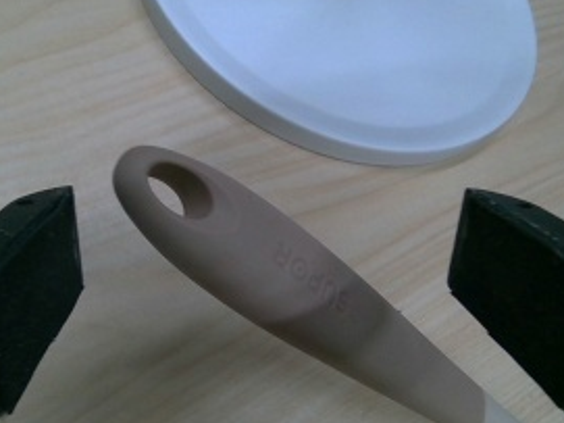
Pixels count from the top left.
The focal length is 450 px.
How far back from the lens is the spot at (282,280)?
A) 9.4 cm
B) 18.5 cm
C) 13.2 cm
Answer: A) 9.4 cm
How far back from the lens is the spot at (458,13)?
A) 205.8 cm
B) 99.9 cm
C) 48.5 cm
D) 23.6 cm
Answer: D) 23.6 cm
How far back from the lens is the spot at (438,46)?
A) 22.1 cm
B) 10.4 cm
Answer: A) 22.1 cm
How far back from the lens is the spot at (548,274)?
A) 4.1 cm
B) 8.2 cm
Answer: B) 8.2 cm
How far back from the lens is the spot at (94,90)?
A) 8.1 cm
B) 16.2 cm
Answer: B) 16.2 cm
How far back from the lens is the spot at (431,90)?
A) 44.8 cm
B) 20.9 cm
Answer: B) 20.9 cm
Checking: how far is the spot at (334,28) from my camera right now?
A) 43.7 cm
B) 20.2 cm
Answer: B) 20.2 cm
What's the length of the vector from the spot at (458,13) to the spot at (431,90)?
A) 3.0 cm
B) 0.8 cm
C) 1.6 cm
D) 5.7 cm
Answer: D) 5.7 cm
